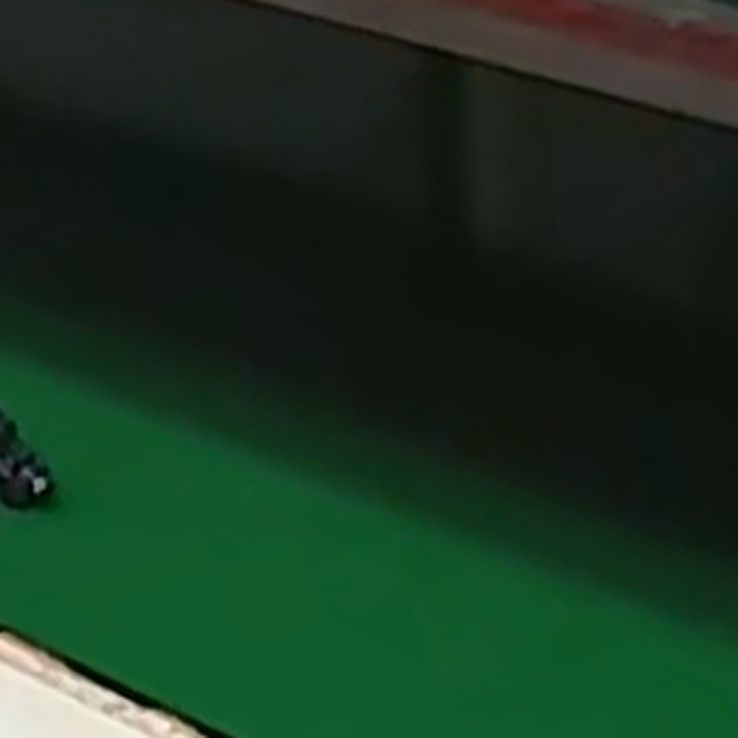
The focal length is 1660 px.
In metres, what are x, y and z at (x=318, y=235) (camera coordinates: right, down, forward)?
(-0.046, -0.122, 1.510)

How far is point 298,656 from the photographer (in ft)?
1.855

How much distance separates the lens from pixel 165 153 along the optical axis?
1.412 metres

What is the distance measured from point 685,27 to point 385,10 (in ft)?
0.387

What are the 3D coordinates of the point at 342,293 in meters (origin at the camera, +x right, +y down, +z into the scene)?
(-0.025, -0.070, 1.540)

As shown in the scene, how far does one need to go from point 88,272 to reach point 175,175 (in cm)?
12.3

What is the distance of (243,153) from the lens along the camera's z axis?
1.426 metres

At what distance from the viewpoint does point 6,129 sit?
4.396ft

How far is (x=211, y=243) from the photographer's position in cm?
150.3

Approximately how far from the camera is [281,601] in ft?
1.843

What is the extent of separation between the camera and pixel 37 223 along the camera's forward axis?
4.728ft

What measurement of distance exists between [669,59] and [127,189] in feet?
2.877

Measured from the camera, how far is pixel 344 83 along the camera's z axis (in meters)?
1.347

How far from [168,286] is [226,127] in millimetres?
194

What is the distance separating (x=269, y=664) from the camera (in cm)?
56.5

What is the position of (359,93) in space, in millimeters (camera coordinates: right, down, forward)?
(-8, -228, 1359)
